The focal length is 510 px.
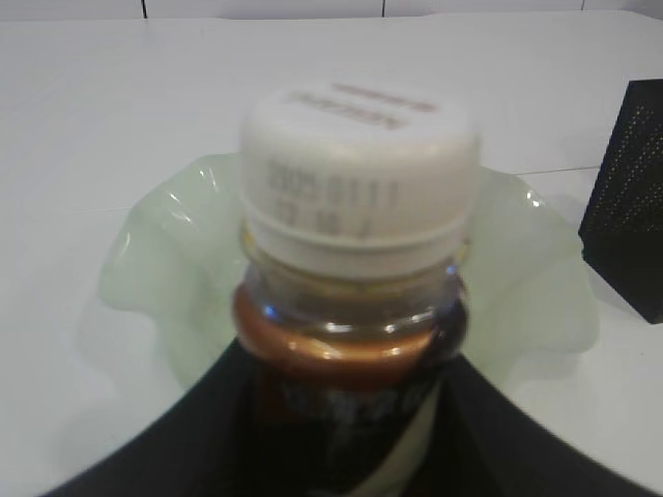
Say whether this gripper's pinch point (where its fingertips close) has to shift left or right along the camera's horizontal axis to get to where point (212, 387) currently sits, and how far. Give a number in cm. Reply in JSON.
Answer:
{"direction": "left", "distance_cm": 2.3}

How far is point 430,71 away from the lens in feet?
2.124

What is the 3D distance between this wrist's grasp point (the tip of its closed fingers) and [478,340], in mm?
138

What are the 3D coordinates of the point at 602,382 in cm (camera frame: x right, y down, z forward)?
(12.6, 7.0, 24.0)

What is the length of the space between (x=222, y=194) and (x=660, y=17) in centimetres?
110.7

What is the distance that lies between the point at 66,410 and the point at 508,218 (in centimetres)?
22.9

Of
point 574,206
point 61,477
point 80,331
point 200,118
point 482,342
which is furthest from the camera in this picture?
point 200,118

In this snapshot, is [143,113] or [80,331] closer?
[80,331]

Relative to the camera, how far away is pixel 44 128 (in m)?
0.463

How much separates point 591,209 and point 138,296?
0.257 meters

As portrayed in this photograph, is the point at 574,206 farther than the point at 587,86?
No

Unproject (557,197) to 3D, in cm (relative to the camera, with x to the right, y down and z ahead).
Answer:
(17.1, -2.6, 38.8)

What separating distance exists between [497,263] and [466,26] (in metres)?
0.710

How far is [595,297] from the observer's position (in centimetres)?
29.1

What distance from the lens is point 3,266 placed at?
0.980ft

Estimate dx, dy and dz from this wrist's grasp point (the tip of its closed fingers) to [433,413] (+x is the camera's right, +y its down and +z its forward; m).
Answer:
(0.017, 0.004, -0.021)

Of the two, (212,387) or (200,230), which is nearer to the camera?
(212,387)

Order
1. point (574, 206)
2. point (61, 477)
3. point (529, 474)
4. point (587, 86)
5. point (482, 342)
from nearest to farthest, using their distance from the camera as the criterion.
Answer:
point (529, 474), point (61, 477), point (482, 342), point (574, 206), point (587, 86)

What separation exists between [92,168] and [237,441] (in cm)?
37.2

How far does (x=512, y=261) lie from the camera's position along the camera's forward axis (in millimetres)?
262

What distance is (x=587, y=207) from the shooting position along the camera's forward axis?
12.24 inches

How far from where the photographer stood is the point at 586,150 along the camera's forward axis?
0.461 meters

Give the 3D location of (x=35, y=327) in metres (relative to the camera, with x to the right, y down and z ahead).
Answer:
(-0.149, 0.048, 0.258)

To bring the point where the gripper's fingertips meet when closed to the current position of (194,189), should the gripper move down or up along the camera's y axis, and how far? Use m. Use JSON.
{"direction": "up", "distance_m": 0.055}

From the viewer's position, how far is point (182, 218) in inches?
10.70

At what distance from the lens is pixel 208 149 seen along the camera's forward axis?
439mm

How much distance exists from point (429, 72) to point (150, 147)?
1.208 feet
